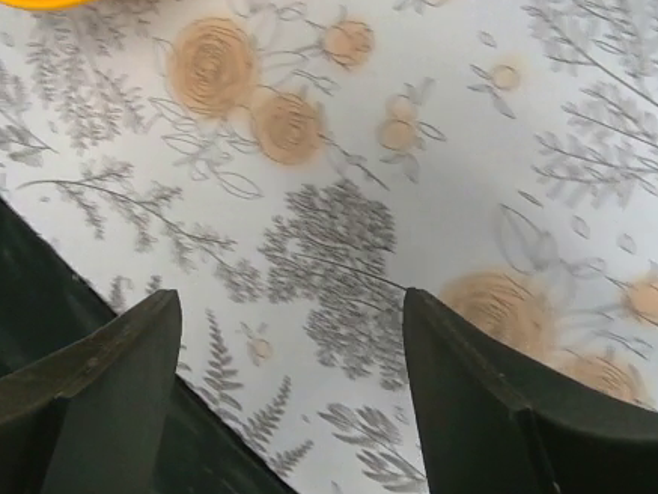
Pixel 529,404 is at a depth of 3.2 inches.
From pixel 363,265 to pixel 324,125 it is 2.2 inches.
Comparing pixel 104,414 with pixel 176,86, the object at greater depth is pixel 176,86.
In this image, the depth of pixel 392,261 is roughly 8.9 inches.
